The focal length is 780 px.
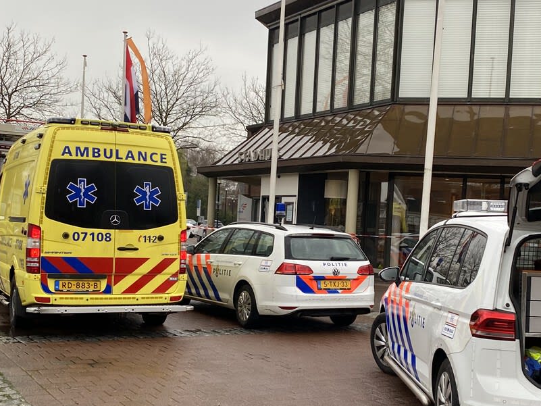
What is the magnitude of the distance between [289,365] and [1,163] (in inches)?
440

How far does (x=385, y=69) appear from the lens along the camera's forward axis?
69.8ft

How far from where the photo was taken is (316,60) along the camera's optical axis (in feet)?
79.4

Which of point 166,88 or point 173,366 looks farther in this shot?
point 166,88

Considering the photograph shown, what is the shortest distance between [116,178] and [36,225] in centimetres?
115

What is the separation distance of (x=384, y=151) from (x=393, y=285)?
12.1 m

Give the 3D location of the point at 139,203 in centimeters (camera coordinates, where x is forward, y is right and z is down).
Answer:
(1023, -169, 1)

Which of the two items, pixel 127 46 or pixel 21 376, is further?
pixel 127 46

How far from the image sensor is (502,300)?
5030mm

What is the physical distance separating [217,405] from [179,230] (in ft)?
13.0

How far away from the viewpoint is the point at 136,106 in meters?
20.6

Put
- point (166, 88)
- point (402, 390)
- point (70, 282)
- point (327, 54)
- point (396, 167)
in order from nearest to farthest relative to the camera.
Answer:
point (402, 390) < point (70, 282) < point (396, 167) < point (327, 54) < point (166, 88)

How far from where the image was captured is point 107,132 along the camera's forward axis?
10223 mm

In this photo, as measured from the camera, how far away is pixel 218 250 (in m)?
12.7

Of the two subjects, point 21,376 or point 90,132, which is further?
point 90,132

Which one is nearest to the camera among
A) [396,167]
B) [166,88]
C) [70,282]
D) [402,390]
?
[402,390]

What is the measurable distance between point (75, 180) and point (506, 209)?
5779 mm

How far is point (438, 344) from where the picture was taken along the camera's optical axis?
582 centimetres

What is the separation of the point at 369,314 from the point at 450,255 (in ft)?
25.9

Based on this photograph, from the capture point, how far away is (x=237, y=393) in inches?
285

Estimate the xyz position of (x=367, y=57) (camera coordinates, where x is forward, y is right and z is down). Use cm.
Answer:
(2202, 270, -406)

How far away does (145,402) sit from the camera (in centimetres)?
677

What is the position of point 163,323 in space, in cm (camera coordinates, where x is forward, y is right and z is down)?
(1142, -156, 177)
